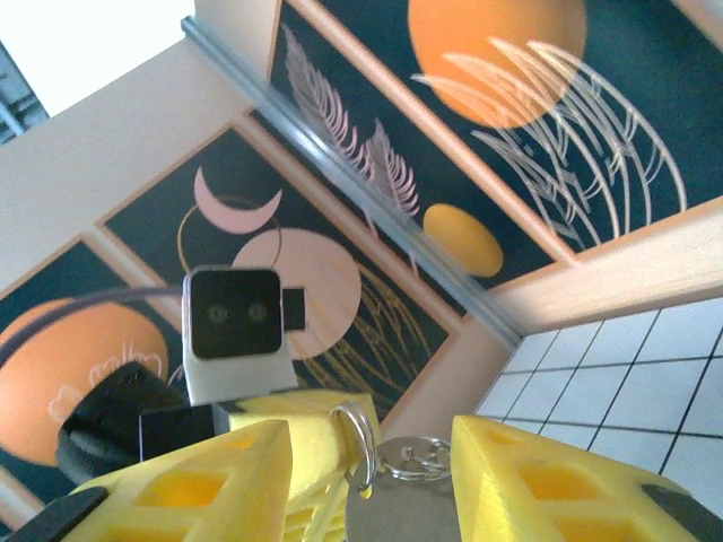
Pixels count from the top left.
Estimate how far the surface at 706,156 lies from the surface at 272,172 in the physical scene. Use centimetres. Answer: ~69.5 centimetres
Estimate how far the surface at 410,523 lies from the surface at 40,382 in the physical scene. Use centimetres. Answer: ~78.9 centimetres
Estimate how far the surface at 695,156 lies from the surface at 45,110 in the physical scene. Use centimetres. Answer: ~294.5 centimetres
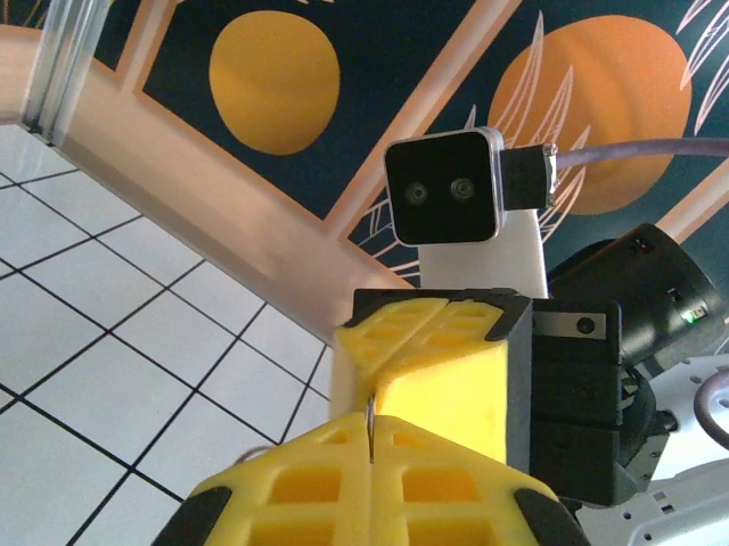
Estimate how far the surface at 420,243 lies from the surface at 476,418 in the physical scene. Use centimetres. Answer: ~8.8 centimetres
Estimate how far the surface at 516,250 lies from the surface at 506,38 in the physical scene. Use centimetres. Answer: ~45.1 centimetres
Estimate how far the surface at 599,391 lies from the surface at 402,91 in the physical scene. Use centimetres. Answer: ~49.6 centimetres
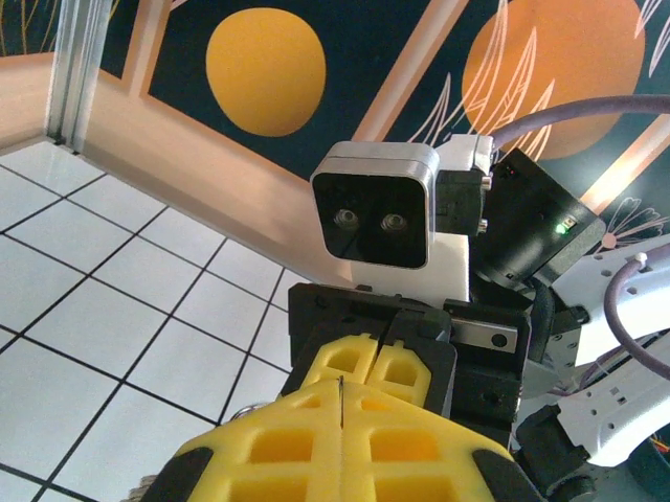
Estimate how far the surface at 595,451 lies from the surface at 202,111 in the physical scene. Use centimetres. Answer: ~66.1 centimetres
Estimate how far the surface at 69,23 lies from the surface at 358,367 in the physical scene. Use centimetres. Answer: ~66.8 centimetres
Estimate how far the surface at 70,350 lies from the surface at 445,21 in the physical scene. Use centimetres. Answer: ~58.1 centimetres
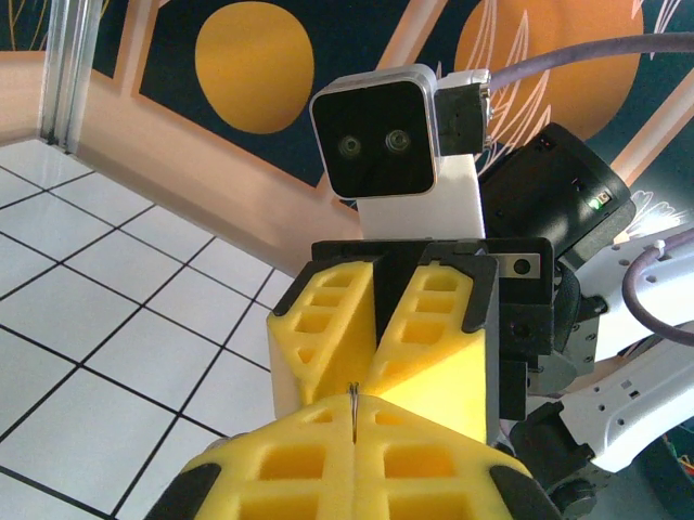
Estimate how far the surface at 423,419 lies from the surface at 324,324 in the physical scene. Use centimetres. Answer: ~5.3 centimetres
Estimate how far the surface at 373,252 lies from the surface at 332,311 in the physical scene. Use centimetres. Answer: ~4.9 centimetres
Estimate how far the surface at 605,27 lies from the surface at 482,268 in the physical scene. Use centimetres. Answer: ~55.8 centimetres
